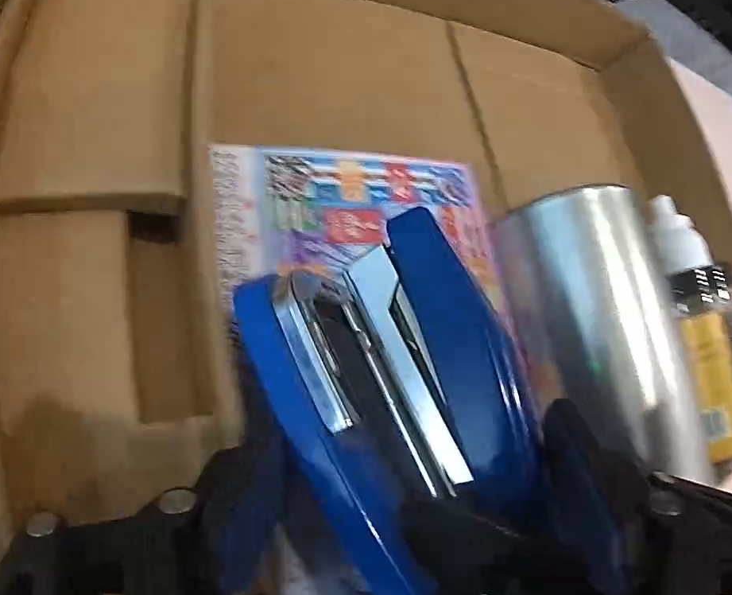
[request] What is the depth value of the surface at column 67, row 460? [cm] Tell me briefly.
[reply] 11.4 cm, roughly.
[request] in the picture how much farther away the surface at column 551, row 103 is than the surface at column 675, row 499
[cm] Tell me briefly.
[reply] Roughly 25.3 cm farther from the camera.
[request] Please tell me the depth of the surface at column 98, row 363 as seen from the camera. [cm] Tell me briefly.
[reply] Around 12.7 cm.
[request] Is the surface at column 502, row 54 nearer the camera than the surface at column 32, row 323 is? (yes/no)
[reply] No.
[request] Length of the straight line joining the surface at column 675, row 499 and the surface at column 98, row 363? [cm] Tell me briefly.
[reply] roughly 14.6 cm
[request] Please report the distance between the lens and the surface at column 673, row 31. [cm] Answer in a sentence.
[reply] It's roughly 93.1 cm from the lens.
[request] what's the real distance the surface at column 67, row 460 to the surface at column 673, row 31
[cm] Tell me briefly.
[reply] Looks like 139.2 cm.
